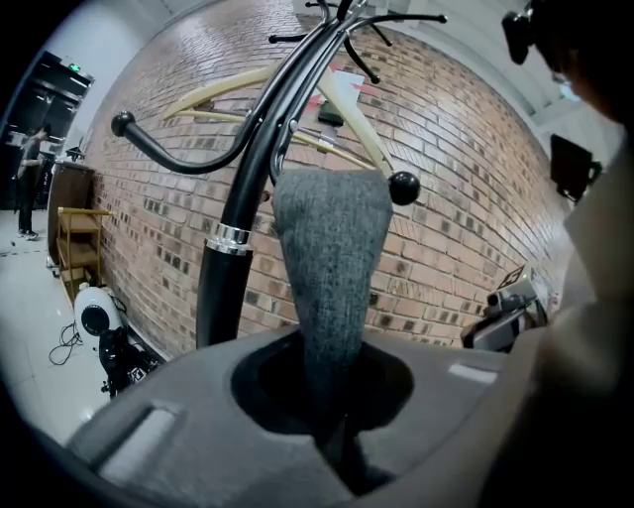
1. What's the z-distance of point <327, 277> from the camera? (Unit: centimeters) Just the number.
6.7
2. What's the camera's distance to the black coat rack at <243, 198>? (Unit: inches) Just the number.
4.7
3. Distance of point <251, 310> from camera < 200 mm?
no
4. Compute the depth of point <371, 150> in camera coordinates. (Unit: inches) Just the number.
9.3
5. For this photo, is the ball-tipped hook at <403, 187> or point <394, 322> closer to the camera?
ball-tipped hook at <403, 187>
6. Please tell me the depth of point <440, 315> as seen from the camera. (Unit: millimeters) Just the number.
443
